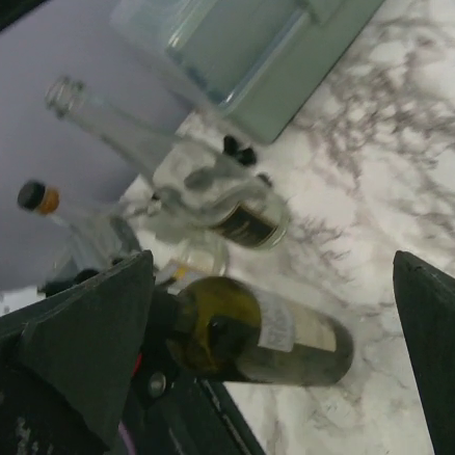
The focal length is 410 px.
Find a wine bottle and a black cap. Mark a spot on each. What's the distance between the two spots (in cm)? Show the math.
Wine bottle: pixel (203, 185), depth ~ 41.1 cm
Black cap: pixel (31, 194), depth ~ 36.5 cm
Offset across the image ~ 14.7 cm
Depth offset = 41.1 - 36.5 = 4.6 cm
Straight-line distance = sqrt(offset across the image**2 + depth offset**2) = sqrt(14.7**2 + 4.6**2) = 15.4 cm
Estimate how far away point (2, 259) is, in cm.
70.4
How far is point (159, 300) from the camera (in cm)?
24.1
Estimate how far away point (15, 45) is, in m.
0.56
